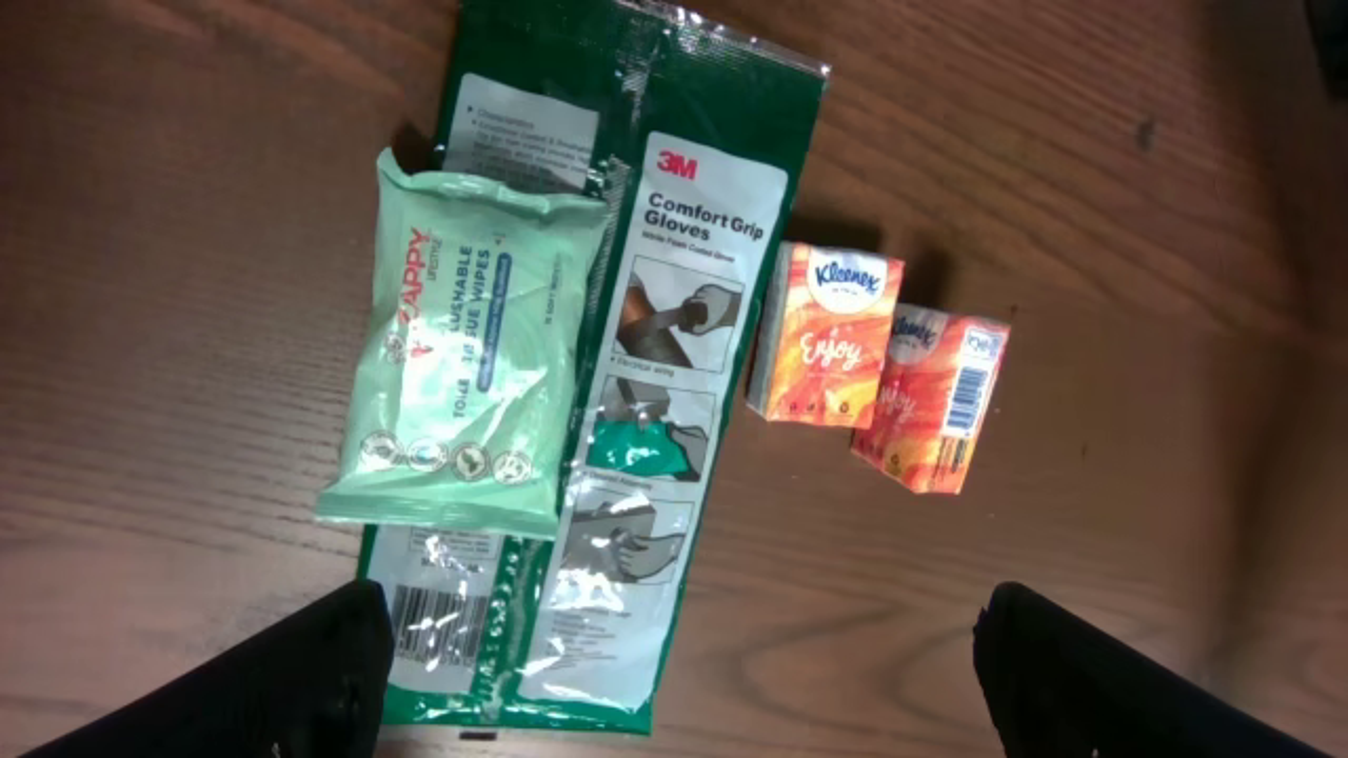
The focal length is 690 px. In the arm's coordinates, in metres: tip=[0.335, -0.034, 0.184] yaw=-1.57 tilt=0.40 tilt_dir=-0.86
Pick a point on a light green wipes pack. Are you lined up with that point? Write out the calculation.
Light green wipes pack: at (485, 249)
Going straight down, the gripper lands at: (542, 388)
Error right in the picture ≈ -0.018 m
Error up in the picture ≈ 0.049 m
Picture right, in the arm's axes = (cos(yaw), sin(yaw)) = (cos(-1.57), sin(-1.57)) = (0.001, -1.000)
Picture up, in the arm's axes = (-sin(yaw), cos(yaw)) = (1.000, 0.001)
Move = error right × picture right + error up × picture up = -0.018 × (0.001, -1.000) + 0.049 × (1.000, 0.001) = (0.049, 0.018) m
Goal = tip + move = (0.335, -0.034) + (0.049, 0.018) = (0.384, -0.016) m
Length of the move = √(0.049² + 0.018²) = 0.052 m
Lined up (within 0.02 m)? 0.052 ≥ 0.02, so no
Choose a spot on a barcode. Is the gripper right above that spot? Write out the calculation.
Barcode: at (437, 617)
Going straight down, the gripper lands at: (542, 388)
Error right in the picture ≈ -0.043 m
Error up in the picture ≈ -0.096 m
Picture right, in the arm's axes = (cos(yaw), sin(yaw)) = (cos(-1.57), sin(-1.57)) = (0.001, -1.000)
Picture up, in the arm's axes = (-sin(yaw), cos(yaw)) = (1.000, 0.001)
Move = error right × picture right + error up × picture up = -0.043 × (0.001, -1.000) + (-0.096) × (1.000, 0.001) = (-0.096, 0.043) m
Goal = tip + move = (0.335, -0.034) + (-0.096, 0.043) = (0.239, 0.009) m
Length of the move = √((-0.096)² + 0.043²) = 0.105 m
Lined up (within 0.02 m)? 0.105 ≥ 0.02, so no
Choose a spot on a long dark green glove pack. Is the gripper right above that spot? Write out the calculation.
Long dark green glove pack: at (620, 104)
Going straight down, the gripper lands at: (542, 388)
Error right in the picture ≈ 0.032 m
Error up in the picture ≈ 0.101 m
Picture right, in the arm's axes = (cos(yaw), sin(yaw)) = (cos(-1.57), sin(-1.57)) = (0.001, -1.000)
Picture up, in the arm's axes = (-sin(yaw), cos(yaw)) = (1.000, 0.001)
Move = error right × picture right + error up × picture up = 0.032 × (0.001, -1.000) + 0.101 × (1.000, 0.001) = (0.101, -0.032) m
Goal = tip + move = (0.335, -0.034) + (0.101, -0.032) = (0.436, -0.066) m
Length of the move = √(0.101² + (-0.032)²) = 0.106 m
Lined up (within 0.02 m)? 0.106 ≥ 0.02, so no
